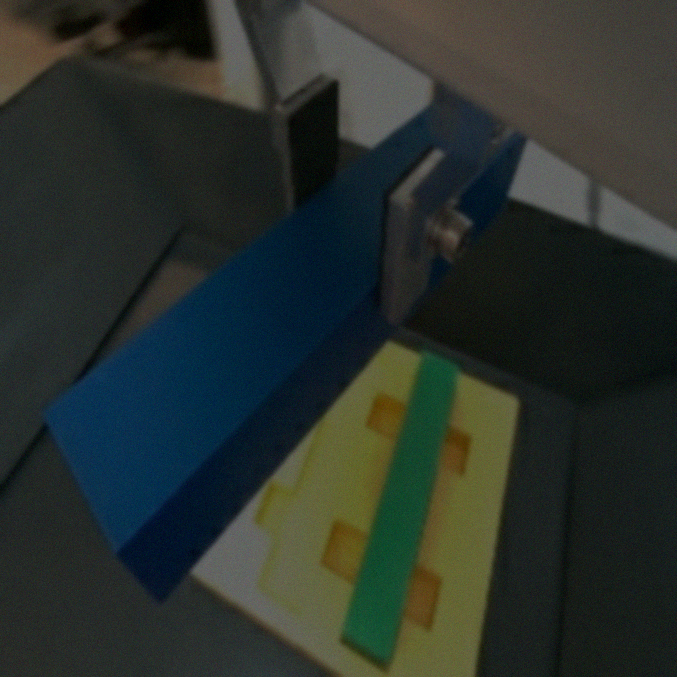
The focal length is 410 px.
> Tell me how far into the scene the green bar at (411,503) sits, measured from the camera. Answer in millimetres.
around 331 millimetres
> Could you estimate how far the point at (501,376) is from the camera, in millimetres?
around 472 millimetres
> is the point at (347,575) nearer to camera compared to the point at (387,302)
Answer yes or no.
no
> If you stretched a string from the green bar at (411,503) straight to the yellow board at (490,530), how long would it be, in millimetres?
around 75 millimetres
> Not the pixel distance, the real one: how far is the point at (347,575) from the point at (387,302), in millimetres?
around 268 millimetres
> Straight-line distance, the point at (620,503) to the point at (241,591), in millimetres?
around 337 millimetres
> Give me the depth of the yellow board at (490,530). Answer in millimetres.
around 345 millimetres
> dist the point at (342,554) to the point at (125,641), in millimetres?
around 200 millimetres
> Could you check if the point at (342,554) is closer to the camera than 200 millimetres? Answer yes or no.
no
